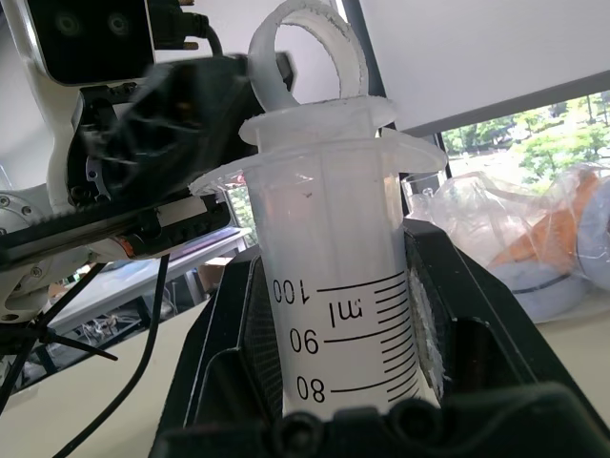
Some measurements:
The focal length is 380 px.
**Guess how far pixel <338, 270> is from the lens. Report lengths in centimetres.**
Approximately 7.5 cm.

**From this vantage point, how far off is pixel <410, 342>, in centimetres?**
Looks like 8.2 cm.

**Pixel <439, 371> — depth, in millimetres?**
Pixel <439, 371> sits about 70 mm away.

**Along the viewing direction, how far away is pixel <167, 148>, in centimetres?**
It's 10.5 cm away.

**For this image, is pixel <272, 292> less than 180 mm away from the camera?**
Yes.

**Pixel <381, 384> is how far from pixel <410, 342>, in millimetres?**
Just about 11 mm.

